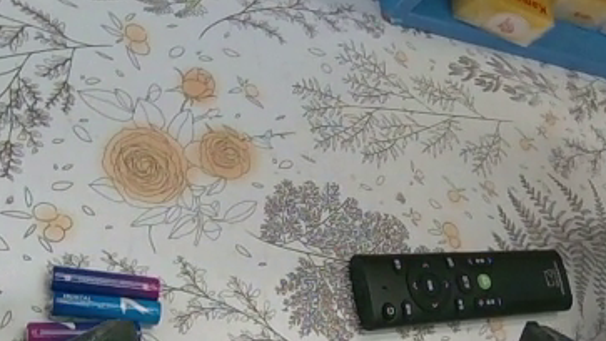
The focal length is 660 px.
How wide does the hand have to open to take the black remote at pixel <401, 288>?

3.5 cm

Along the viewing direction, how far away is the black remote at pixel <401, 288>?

33.6 cm

